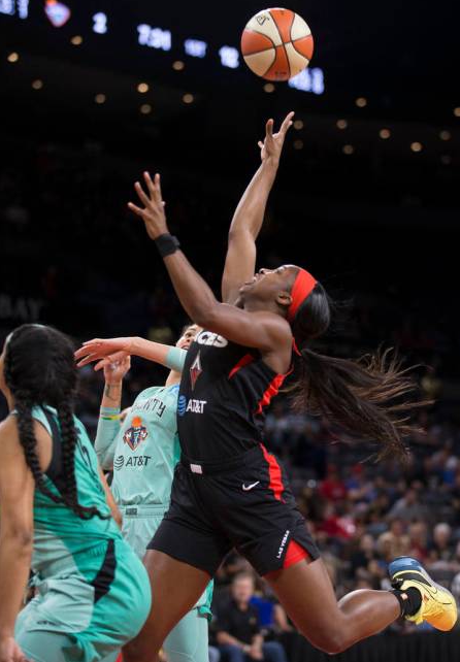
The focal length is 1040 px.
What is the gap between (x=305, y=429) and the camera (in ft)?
60.7

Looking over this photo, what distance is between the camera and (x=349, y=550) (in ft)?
42.6

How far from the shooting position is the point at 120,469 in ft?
19.7

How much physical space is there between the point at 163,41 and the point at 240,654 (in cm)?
1420

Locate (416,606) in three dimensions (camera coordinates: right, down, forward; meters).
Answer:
(1.01, 1.50, 5.67)

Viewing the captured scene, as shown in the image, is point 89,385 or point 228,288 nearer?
point 228,288

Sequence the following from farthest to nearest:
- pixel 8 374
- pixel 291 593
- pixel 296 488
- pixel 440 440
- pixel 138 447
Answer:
pixel 440 440 > pixel 296 488 > pixel 138 447 > pixel 291 593 > pixel 8 374

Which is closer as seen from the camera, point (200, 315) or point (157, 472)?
point (200, 315)

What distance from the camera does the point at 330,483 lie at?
53.0ft

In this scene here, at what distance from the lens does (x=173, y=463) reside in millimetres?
5955

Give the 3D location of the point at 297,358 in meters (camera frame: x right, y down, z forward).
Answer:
(0.36, 0.15, 5.63)

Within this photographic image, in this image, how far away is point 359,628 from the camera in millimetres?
5216

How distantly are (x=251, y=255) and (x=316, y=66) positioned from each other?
1752cm

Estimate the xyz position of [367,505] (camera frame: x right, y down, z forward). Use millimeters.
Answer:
(2020, 2565, 15298)

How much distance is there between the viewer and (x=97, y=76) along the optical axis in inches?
972

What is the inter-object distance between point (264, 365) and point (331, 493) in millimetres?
11218

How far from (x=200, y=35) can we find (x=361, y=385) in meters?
16.5

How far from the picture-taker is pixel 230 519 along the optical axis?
16.5ft

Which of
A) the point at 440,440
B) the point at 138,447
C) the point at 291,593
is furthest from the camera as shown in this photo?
the point at 440,440

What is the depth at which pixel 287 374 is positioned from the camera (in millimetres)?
5297

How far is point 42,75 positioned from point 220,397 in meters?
21.0

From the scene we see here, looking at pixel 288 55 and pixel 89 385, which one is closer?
pixel 288 55

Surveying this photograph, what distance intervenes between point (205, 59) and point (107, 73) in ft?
12.8
